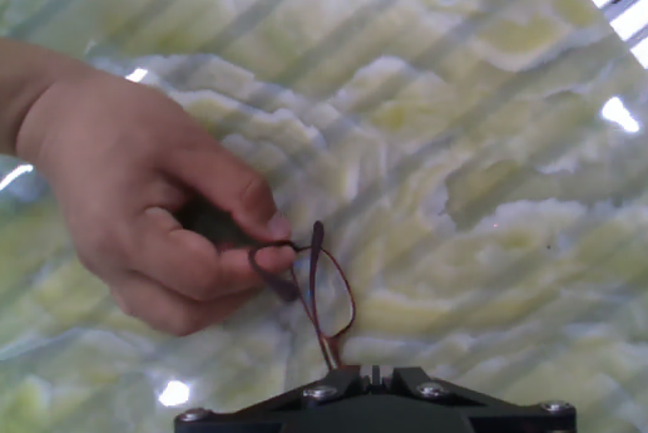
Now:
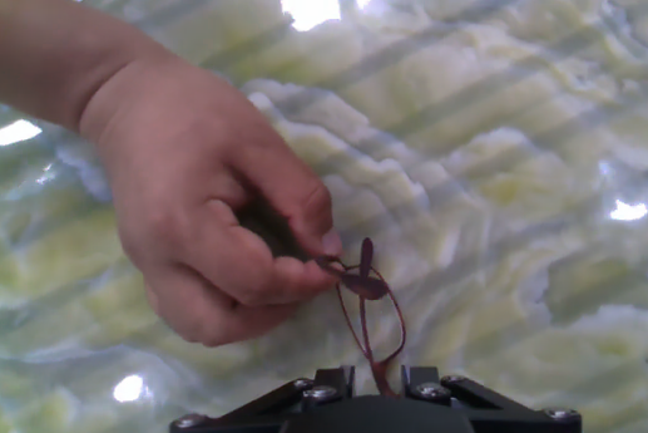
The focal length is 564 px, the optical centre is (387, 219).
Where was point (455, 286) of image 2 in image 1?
[364, 215]
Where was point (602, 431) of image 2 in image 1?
[518, 319]
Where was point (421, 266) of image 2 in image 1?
[330, 203]
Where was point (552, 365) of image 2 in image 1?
[463, 269]
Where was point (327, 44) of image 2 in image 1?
[202, 9]
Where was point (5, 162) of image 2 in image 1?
out of view
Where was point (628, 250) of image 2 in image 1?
[515, 149]
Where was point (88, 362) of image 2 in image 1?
[48, 350]
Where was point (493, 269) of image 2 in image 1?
[395, 192]
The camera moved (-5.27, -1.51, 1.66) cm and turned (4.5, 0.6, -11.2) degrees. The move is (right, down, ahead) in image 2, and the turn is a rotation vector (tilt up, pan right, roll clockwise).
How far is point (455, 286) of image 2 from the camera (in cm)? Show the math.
In image 1: (364, 215)
Lens distortion: small
Corrected for the turn = (364, 215) rotated by (-4.5, -0.6, 11.2) degrees = (355, 254)
Parallax in x = 355 − 455 = -100 px
Pixels from centre = 355 − 387 = -32 px
Depth = (focal length × move right − pixels from centre × move ahead) / parallax = (564 × (-5.27) − (-32) × 1.66) / (-100) = (-2972.28 − (-53.12)) / (-100) = -2919.16 / (-100) = 29.2 cm
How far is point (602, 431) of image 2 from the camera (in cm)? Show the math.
In image 1: (518, 319)
Lens distortion: small
Corrected for the turn = (518, 319) rotated by (-4.5, -0.6, 11.2) degrees = (488, 388)
Parallax in x = 488 − 602 = -114 px
Pixels from centre = 488 − 387 = 101 px
Depth = (focal length × move right − pixels from centre × move ahead) / parallax = (564 × (-5.27) − 101 × 1.66) / (-114) = (-2972.28 − 167.66) / (-114) = -3139.94 / (-114) = 27.5 cm
